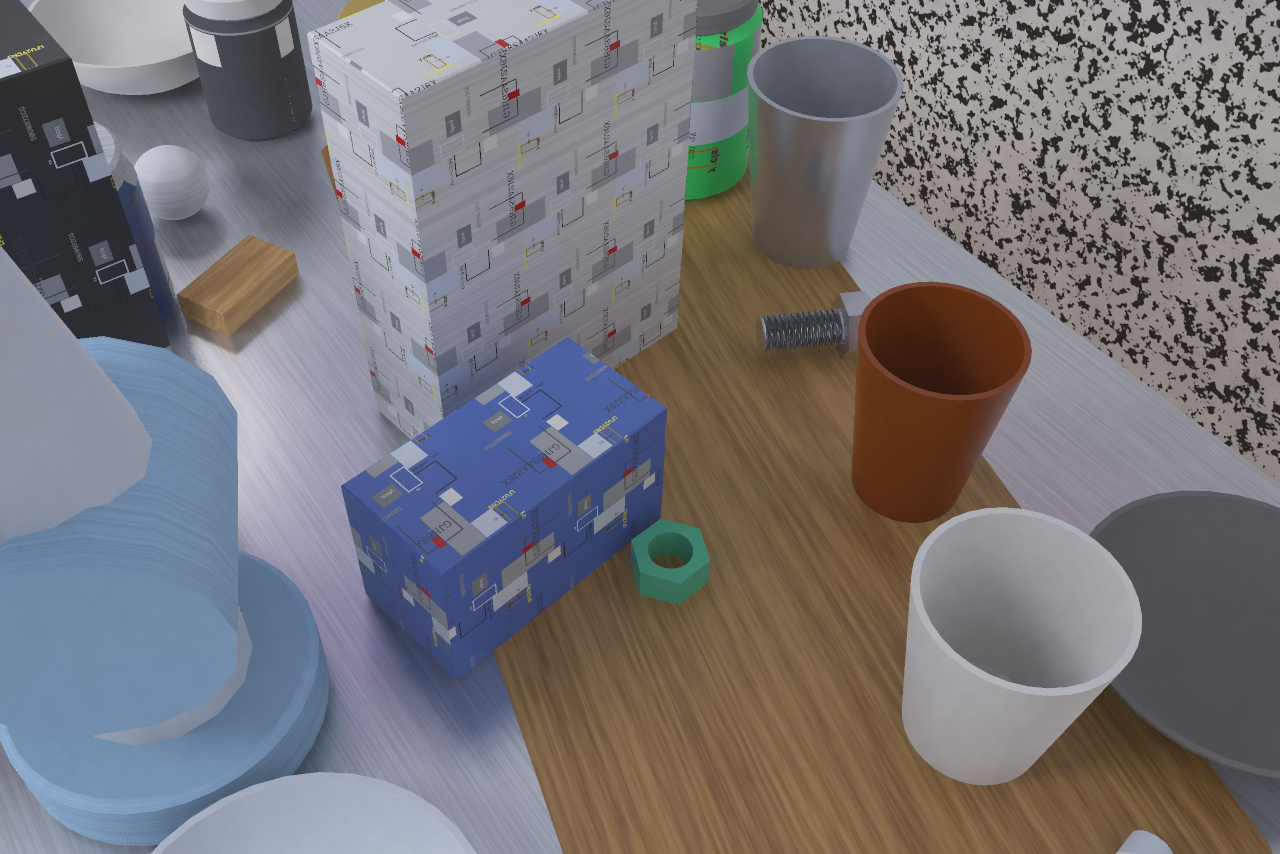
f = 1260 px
Depth of the cup @ (812,153) from the viewer?
(A) 108.3 centimeters
(B) 40.0 centimeters
(C) 178.3 centimeters
(D) 65.8 centimeters
(D) 65.8 centimeters
What is the direct line distance between the cup @ (812,153) and the box @ (506,184)?
(A) 20.1 centimeters
(B) 30.4 centimeters
(A) 20.1 centimeters
How far into the scene is the box @ (506,184), counting from the camera?
(A) 29.6 centimeters
(B) 52.6 centimeters
(B) 52.6 centimeters
I'd like the distance from the camera to the ball @ (172,182).
(A) 120.1 centimeters
(B) 71.4 centimeters
(C) 42.5 centimeters
(B) 71.4 centimeters
How much farther away does pixel (627,237) sit than pixel (1194,723)?
(A) 8.0 centimeters
(B) 2.3 centimeters
(C) 3.5 centimeters
(D) 5.3 centimeters
(A) 8.0 centimeters
How far away does pixel (954,436) sit from the point where this was shot?
(A) 15.3 centimeters
(B) 54.6 centimeters
(C) 28.9 centimeters
(D) 103.1 centimeters
(B) 54.6 centimeters
